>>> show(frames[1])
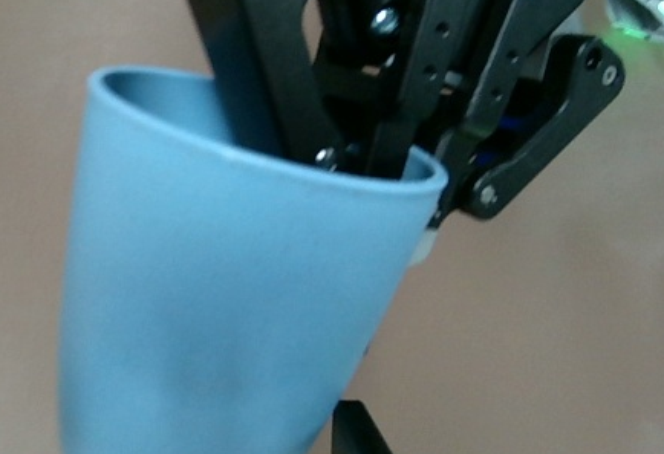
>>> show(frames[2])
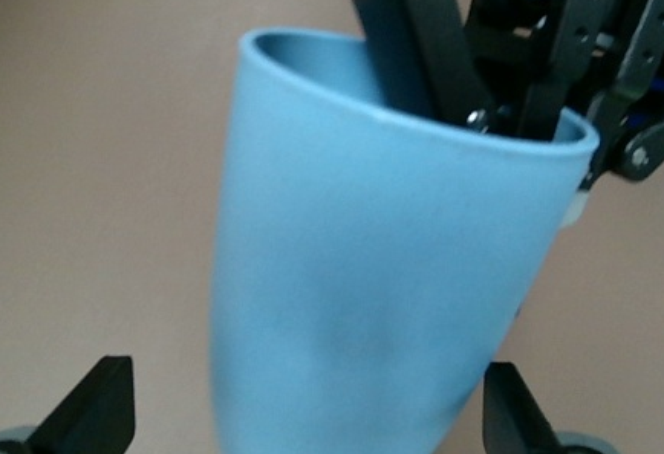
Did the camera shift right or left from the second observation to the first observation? right
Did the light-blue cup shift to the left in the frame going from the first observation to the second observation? no
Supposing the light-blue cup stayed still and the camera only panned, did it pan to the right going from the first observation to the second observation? no
